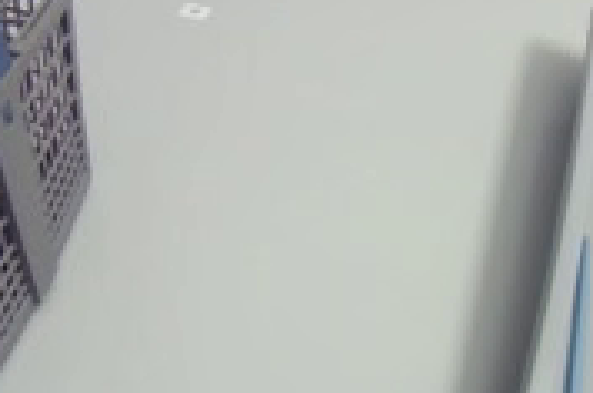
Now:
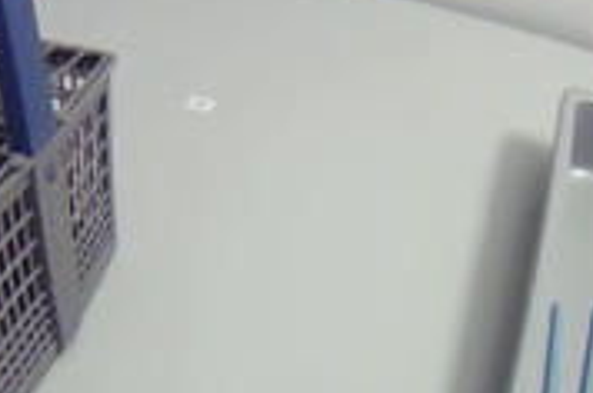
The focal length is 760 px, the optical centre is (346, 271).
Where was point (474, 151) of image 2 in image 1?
[495, 59]
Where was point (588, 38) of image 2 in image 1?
out of view
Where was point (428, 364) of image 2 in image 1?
[444, 310]
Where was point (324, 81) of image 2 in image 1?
out of view
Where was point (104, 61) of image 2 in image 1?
out of view
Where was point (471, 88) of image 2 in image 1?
out of view
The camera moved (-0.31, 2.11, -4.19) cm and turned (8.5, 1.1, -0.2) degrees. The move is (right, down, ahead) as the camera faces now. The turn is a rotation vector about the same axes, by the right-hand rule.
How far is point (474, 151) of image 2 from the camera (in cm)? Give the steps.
In image 1: (495, 59)
Lens distortion: too large to triangulate
Estimated depth ≈ 51.6 cm
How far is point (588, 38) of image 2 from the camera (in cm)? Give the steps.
In image 1: out of view, so can't triangulate
Estimated depth ≈ 68.6 cm
